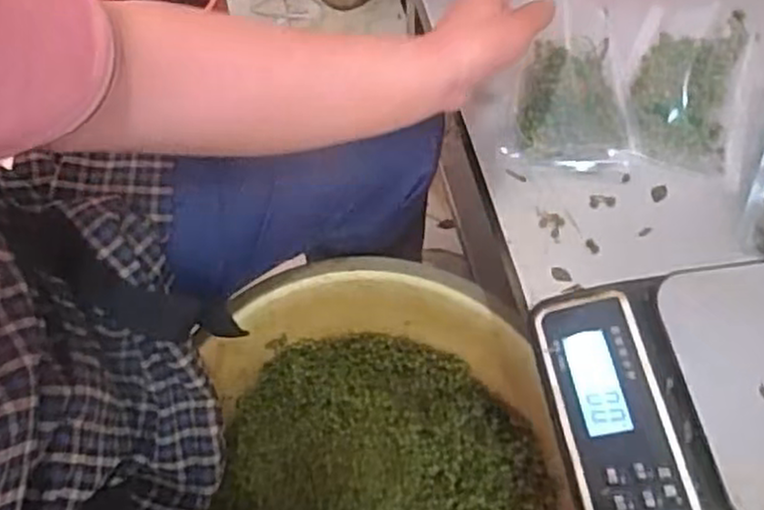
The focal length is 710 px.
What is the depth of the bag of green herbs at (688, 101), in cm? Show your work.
Edge pixels: (734, 11), (702, 173)
Actual span ≈ 12.6 cm
Span in the image = √((734 - 702)² + (173 - 11)²) = 165 px
Distance = focal length × actual span / span in the image = 710 × 12.6 / 165 = 54.2 cm
